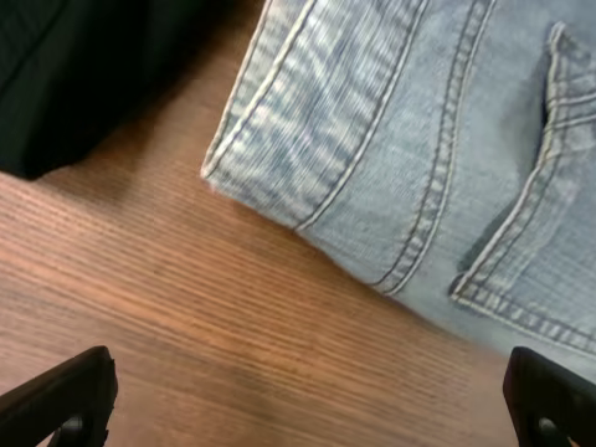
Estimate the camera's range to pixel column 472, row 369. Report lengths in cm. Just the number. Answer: 19.9
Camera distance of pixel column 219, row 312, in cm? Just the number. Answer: 18.2
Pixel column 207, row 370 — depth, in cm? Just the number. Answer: 18.0
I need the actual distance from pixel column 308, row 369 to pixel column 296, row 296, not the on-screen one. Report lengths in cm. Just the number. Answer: 3.5
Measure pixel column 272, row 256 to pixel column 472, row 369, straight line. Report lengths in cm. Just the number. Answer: 11.6
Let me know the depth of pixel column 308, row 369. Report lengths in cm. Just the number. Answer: 18.7
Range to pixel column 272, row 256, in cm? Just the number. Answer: 18.7
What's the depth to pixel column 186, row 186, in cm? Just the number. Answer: 18.2
